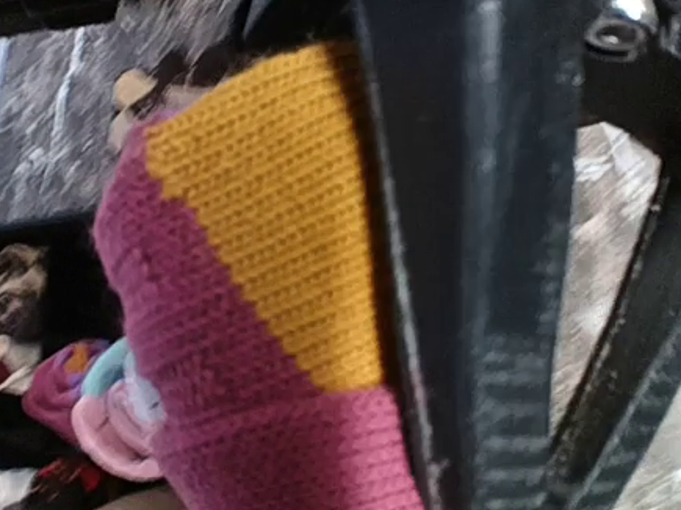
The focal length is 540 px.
Could you estimate how far the spot at pixel [0, 85] is from the camera?
A) 15.9 centimeters B) 53.9 centimeters C) 29.3 centimeters
B
depth of the spot at pixel [586, 332]
A) 207.6 centimeters B) 106.3 centimeters C) 27.8 centimeters D) 54.4 centimeters
C
Tell me the distance from the camera to the spot at pixel [35, 427].
A) 37.3 centimeters B) 14.6 centimeters C) 23.3 centimeters D) 9.1 centimeters
A
Check which of the spot at pixel [224, 0] and the spot at pixel [459, 244] is farther from the camera.
A) the spot at pixel [459, 244] B) the spot at pixel [224, 0]
B
what is distance of the spot at pixel [180, 43] to the camera
A) 42.4 centimeters B) 21.3 centimeters
A
Looking at this photo, what's the depth of the spot at pixel [348, 326]?
A) 9.7 centimeters B) 2.7 centimeters C) 5.1 centimeters D) 18.4 centimeters
C
Compute the norm of the vector from the spot at pixel [586, 332] to the spot at pixel [459, 244].
A) 14.8 centimeters B) 27.2 centimeters
B
Straight-line distance, the spot at pixel [224, 0] to the spot at pixel [35, 427]?
A) 38.7 centimeters B) 18.9 centimeters
A
